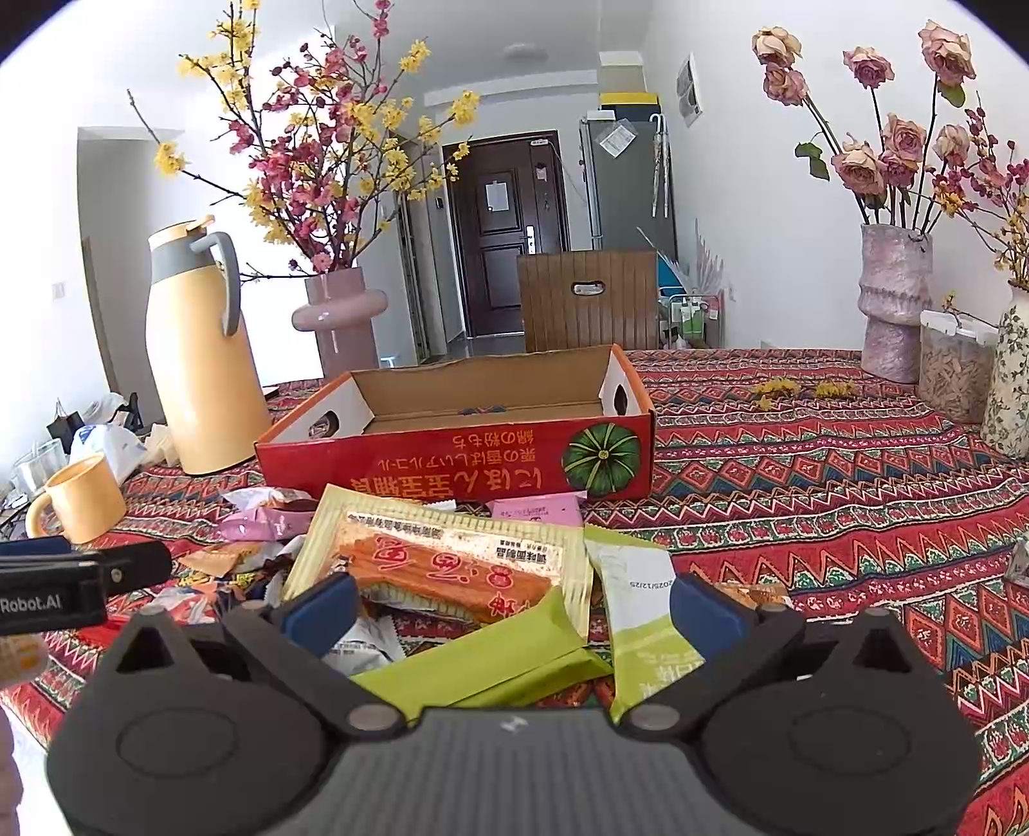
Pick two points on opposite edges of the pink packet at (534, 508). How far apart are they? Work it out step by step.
True size ≈ 6.4 cm
Edges: (489, 508), (579, 508)
Apparent size = 579 - 489 = 90 px
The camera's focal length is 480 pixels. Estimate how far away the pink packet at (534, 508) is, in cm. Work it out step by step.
Distance from the camera = focal length · true size / apparent size = 480 · 6.4 / 90 = 34.1 cm
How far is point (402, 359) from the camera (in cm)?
347.0
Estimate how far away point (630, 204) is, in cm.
277.1
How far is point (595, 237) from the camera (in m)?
2.943
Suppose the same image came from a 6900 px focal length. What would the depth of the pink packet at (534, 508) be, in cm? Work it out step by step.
Distance from the camera = focal length · true size / apparent size = 6900 · 6.4 / 90 = 490.7 cm
